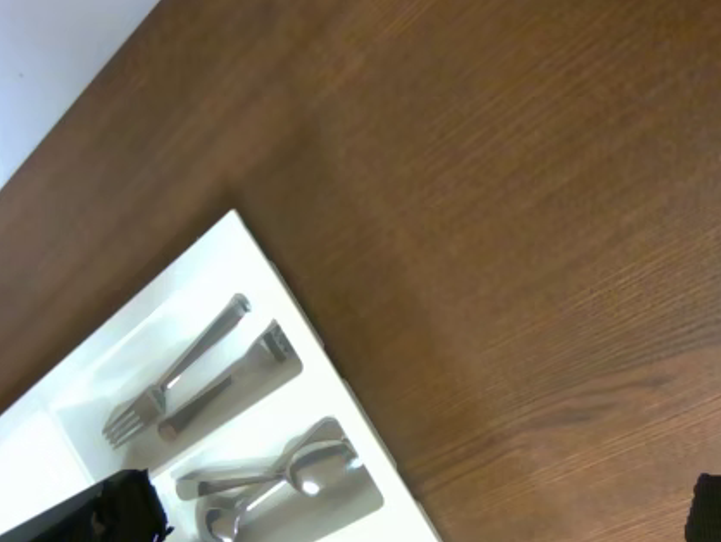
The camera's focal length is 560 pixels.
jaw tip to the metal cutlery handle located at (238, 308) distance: 36cm.
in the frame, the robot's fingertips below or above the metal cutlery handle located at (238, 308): Below.
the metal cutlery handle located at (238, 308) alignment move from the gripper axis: 14cm left and 12cm down.
